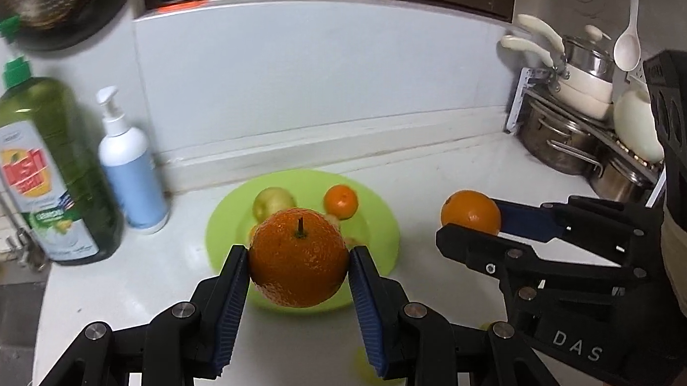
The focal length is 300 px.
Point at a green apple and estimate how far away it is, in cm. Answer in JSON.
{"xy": [273, 200], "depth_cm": 33.8}
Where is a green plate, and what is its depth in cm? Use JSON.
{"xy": [375, 225], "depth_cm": 35.4}
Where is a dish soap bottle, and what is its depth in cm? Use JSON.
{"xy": [124, 155], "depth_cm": 28.5}
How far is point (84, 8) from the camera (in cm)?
22.7
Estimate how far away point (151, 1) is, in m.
0.331
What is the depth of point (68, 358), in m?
0.048
